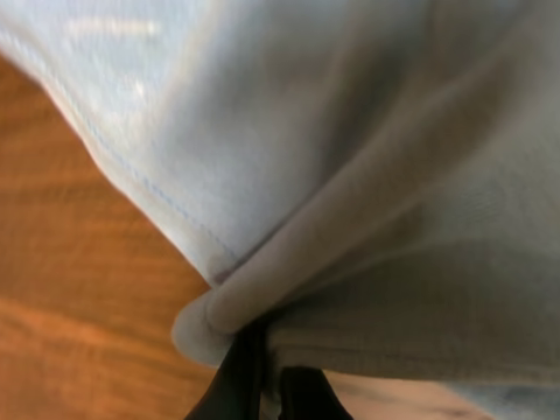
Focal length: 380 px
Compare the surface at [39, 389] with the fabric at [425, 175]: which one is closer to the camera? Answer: fabric at [425, 175]
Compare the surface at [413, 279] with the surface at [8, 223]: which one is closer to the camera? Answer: surface at [413, 279]
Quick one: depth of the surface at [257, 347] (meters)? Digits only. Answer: 0.081
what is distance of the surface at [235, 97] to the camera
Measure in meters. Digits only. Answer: 0.096
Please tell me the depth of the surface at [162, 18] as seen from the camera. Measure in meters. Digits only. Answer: 0.094
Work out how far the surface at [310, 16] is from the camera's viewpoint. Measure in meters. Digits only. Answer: 0.086
